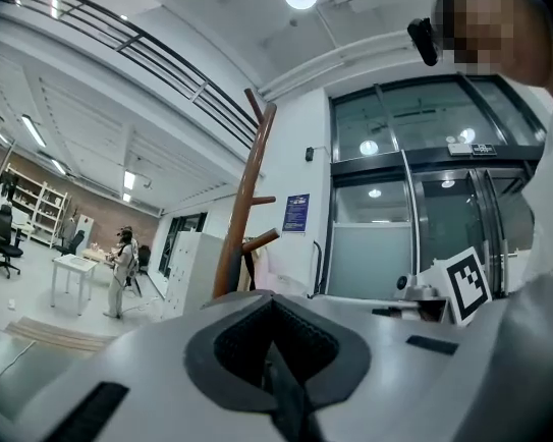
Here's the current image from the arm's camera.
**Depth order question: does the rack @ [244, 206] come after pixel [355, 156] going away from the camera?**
no

